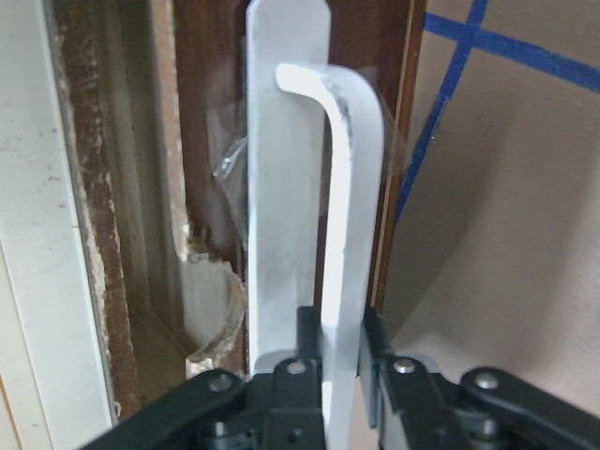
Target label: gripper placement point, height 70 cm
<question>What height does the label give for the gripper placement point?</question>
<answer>The label gives a height of 70 cm.</answer>
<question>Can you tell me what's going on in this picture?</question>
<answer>A black gripper is at a white bar handle mounted on a dark brown wooden panel, beside a tan surface marked with blue strips.</answer>
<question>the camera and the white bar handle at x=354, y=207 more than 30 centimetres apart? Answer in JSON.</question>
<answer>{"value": false}</answer>
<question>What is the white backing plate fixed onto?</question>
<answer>A dark brown wooden panel</answer>
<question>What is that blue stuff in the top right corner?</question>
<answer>Strips of blue tape</answer>
